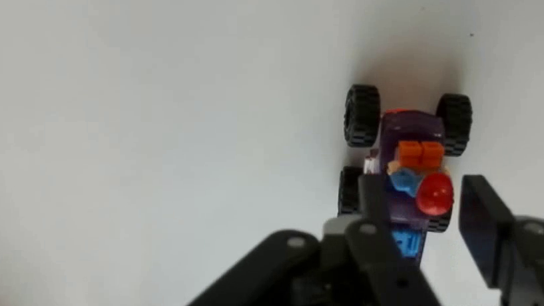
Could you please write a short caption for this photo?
A black gripper reaches towards a purple toy vehicle carrying a small figure with a red head or helmet.
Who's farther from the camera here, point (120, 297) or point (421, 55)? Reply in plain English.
Point (120, 297), it's more distant.
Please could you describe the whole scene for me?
A purple toy vehicle with chunky black wheels sits on a plain, pale surface, with a small toy figure in red, blue and orange on it. Black gripper fingers come in from the bottom of the view, close to the toy. The rest of the surface is mostly empty.
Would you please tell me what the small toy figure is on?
The figure is on a purple toy vehicle.
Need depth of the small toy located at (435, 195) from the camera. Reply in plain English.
Approximately 6.5 inches.
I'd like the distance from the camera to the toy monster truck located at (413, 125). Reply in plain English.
Roughly 7.2 inches from the viewpoint.
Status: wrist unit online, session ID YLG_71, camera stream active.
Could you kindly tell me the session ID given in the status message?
YLG_71
